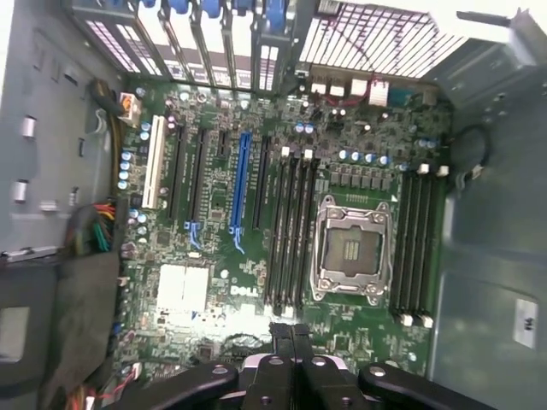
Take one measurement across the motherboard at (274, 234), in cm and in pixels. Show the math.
True span: about 30.5 cm
Endpoints: (127, 229), (438, 241)
Apparent span = sqrt((438 - 127)^2 + (241 - 229)^2) = 311 px
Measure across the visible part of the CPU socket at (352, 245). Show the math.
True span: about 8.4 cm
Endpoints: (348, 294), (356, 208)
Apparent span = sqrt((356 - 348)^2 + (294 - 208)^2) = 86 px
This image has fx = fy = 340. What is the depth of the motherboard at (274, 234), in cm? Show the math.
Distance from the camera = focal length * true span / apparent span = 340 * 30.5 / 311 = 33.3 cm
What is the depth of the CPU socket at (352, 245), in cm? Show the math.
Distance from the camera = focal length * true span / apparent span = 340 * 8.4 / 86 = 33.2 cm
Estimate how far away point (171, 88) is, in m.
0.325
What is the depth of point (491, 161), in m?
0.283
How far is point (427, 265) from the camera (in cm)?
33.5
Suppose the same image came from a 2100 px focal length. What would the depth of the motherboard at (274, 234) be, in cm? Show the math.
Distance from the camera = focal length * true span / apparent span = 2100 * 30.5 / 311 = 205.9 cm
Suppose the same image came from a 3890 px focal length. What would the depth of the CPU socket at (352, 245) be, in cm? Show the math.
Distance from the camera = focal length * true span / apparent span = 3890 * 8.4 / 86 = 380.0 cm
